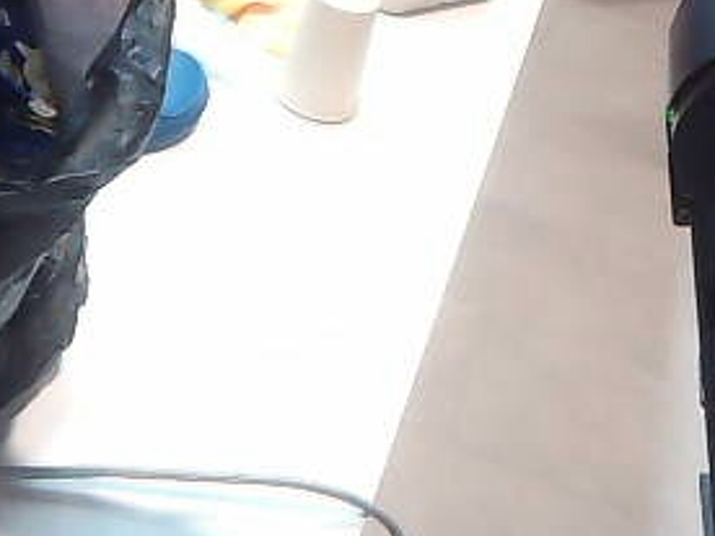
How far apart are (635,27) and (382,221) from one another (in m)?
2.30

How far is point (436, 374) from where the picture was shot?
1905 mm

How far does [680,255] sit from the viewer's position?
90.98 inches

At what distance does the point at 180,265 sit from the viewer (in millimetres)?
779

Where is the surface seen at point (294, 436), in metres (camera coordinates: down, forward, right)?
(0.099, 0.698, -0.038)

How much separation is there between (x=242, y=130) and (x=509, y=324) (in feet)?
3.92

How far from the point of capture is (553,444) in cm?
186.1

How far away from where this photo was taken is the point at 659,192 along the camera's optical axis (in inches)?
96.59

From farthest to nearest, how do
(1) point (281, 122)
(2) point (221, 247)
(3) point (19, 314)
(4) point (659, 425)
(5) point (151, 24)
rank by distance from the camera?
(4) point (659, 425)
(1) point (281, 122)
(2) point (221, 247)
(3) point (19, 314)
(5) point (151, 24)

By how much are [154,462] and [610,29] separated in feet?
8.21

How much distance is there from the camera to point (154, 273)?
30.15 inches

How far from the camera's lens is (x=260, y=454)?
681 millimetres

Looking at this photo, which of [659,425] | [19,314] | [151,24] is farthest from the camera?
[659,425]

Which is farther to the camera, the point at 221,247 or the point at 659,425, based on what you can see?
the point at 659,425

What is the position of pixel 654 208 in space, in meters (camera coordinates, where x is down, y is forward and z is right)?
(-0.122, 2.409, 0.595)

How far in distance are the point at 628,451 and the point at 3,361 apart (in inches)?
56.22

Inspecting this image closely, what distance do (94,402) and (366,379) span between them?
6.81 inches

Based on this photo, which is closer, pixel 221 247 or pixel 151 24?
pixel 151 24

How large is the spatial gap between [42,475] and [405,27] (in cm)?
61.3

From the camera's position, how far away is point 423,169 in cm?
93.3

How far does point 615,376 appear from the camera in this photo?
200.8 cm

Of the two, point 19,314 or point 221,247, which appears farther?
point 221,247

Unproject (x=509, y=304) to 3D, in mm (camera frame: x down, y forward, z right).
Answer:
(62, 2075, 263)
